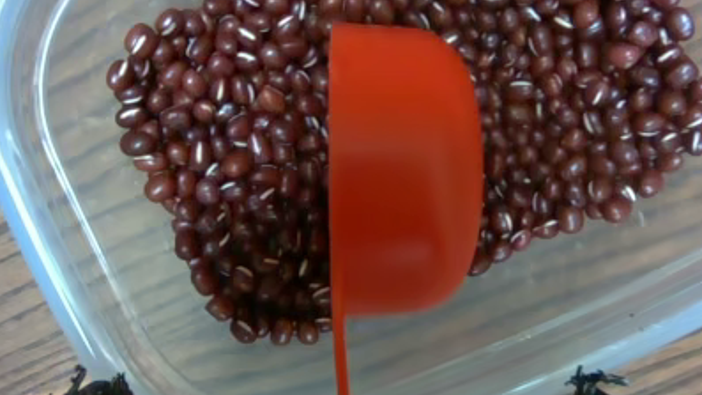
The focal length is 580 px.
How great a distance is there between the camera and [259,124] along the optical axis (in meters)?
0.144

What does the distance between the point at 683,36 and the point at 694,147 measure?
2.7cm

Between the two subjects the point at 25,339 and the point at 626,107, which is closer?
the point at 626,107

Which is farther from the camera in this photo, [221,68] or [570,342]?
[570,342]

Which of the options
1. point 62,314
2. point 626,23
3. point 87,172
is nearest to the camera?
point 62,314

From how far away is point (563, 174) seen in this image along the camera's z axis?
148 mm

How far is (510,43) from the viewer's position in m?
0.146

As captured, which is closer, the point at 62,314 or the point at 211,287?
the point at 62,314

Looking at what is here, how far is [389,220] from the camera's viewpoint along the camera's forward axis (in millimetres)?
103

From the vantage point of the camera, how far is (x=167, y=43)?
0.446ft

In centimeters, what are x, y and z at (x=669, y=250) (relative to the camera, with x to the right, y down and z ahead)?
(10.1, 1.7, 18.1)

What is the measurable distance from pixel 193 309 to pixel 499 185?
0.100 m

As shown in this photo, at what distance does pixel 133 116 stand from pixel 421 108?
0.070m

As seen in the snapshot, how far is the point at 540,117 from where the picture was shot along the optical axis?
0.491ft

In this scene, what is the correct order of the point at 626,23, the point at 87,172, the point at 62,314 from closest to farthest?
the point at 62,314
the point at 626,23
the point at 87,172

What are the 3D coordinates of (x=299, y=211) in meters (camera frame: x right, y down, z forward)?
(-0.013, 0.004, 0.149)

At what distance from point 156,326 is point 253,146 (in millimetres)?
74

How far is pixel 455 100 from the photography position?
4.14 inches

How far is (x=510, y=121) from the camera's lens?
15.1 cm

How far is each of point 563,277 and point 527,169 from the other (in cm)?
4.8

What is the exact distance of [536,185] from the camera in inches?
5.98

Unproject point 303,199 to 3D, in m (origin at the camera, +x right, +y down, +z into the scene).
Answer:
(-0.012, 0.000, 0.149)

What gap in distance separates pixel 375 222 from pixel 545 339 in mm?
107
